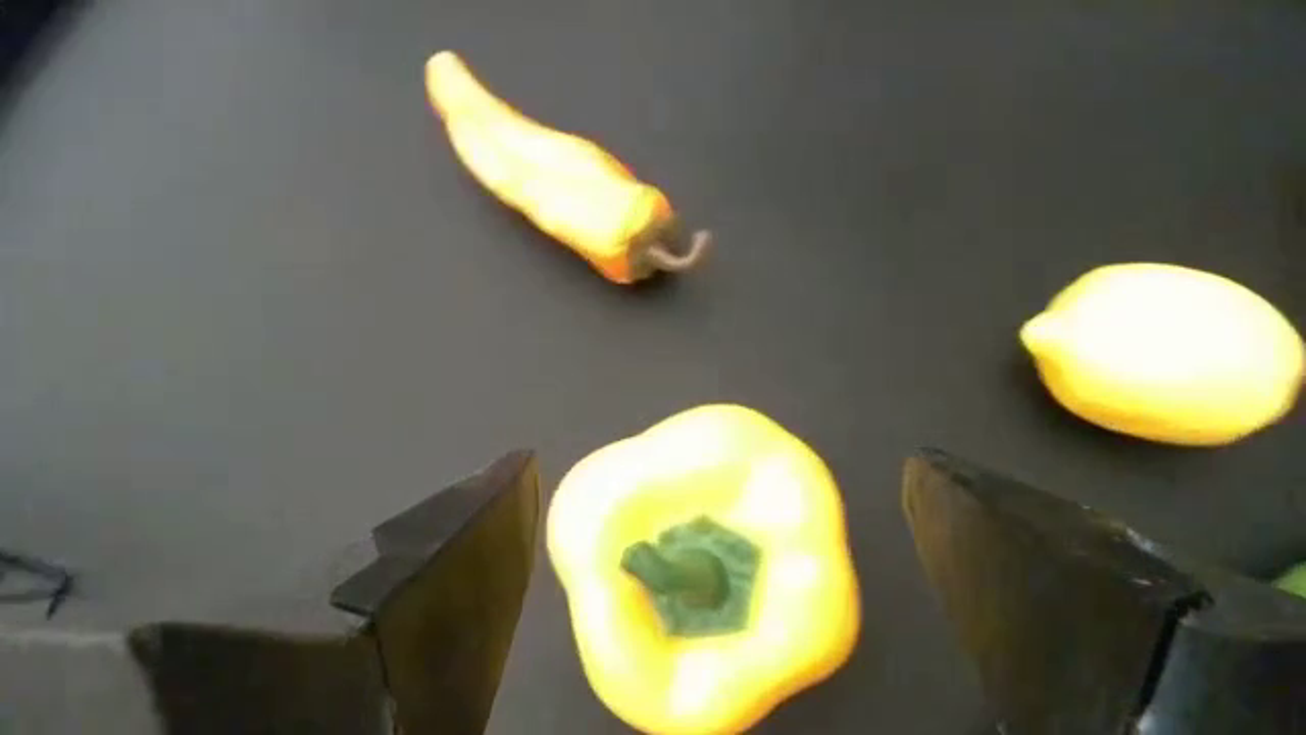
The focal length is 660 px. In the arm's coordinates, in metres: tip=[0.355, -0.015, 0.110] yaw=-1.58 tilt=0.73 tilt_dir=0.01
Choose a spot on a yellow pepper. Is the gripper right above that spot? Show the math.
Yellow pepper: at (700, 558)
Spot straight below the gripper: (708, 527)
Gap right in the image ~ -0.001 m
Gap up in the image ~ -0.006 m
Image right, in the arm's axes = (cos(yaw), sin(yaw)) = (cos(-1.58), sin(-1.58)) = (-0.009, -1.000)
Image up, in the arm's axes = (-sin(yaw), cos(yaw)) = (1.000, -0.009)
Move = gap right * image right + gap up * image up = -0.001 * (-0.009, -1.000) + (-0.006) * (1.000, -0.009) = (-0.006, 0.001) m
New position = tip + move = (0.355, -0.015) + (-0.006, 0.001) = (0.349, -0.014) m
Length of the move = sqrt((-0.006)**2 + 0.001**2) = 0.006 m
Lined up (within 0.02 m)? 0.006 < 0.02, so yes
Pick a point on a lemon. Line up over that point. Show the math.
Lemon: at (1168, 354)
Spot straight below the gripper: (708, 527)
Gap right in the image ~ 0.131 m
Gap up in the image ~ 0.050 m
Image right, in the arm's axes = (cos(yaw), sin(yaw)) = (cos(-1.58), sin(-1.58)) = (-0.009, -1.000)
Image up, in the arm's axes = (-sin(yaw), cos(yaw)) = (1.000, -0.009)
Move = gap right * image right + gap up * image up = 0.131 * (-0.009, -1.000) + 0.050 * (1.000, -0.009) = (0.049, -0.131) m
New position = tip + move = (0.355, -0.015) + (0.049, -0.131) = (0.404, -0.146) m
Length of the move = sqrt(0.049**2 + (-0.131)**2) = 0.140 m
Lined up already (within 0.02 m)? 0.140 >= 0.02, so no
